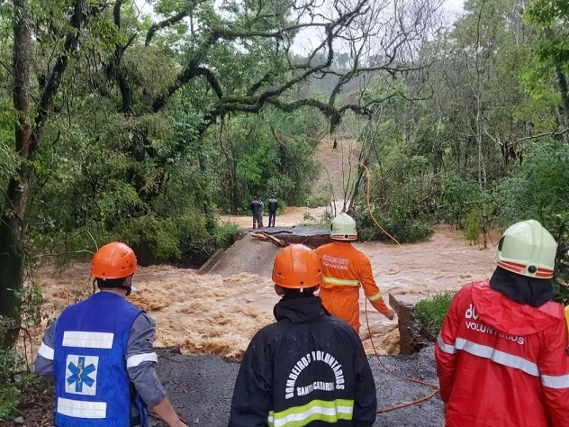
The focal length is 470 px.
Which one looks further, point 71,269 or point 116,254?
point 71,269

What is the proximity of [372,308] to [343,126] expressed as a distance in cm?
1729

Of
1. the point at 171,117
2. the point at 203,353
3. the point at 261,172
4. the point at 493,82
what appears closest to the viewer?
the point at 203,353

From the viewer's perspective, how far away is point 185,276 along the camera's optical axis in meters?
14.5

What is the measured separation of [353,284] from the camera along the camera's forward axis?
14.6 feet

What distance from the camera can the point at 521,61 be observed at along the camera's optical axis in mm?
14469

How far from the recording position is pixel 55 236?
7.19 meters

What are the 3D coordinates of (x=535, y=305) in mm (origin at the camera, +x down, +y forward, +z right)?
(423, 2142, 1149)

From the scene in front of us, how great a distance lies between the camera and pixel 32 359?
6797 mm

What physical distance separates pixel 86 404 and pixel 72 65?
18.6 ft

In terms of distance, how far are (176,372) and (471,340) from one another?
13.2 feet

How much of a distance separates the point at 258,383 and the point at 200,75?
14122 millimetres

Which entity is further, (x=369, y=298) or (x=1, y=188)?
(x=1, y=188)

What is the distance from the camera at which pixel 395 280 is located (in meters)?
12.8

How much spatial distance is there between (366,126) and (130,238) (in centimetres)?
1138

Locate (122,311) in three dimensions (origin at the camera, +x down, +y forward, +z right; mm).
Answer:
(496, 2352, -820)

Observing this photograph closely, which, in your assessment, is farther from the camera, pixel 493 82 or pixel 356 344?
pixel 493 82

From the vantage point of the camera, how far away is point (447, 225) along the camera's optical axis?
2128 cm

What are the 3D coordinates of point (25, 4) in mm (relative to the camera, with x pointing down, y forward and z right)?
(-2533, 5717, -3149)

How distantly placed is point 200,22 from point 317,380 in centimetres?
1439

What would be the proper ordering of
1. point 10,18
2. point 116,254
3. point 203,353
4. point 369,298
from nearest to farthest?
1. point 116,254
2. point 369,298
3. point 10,18
4. point 203,353

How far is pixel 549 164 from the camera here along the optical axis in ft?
34.9

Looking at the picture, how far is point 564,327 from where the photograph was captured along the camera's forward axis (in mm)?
2108
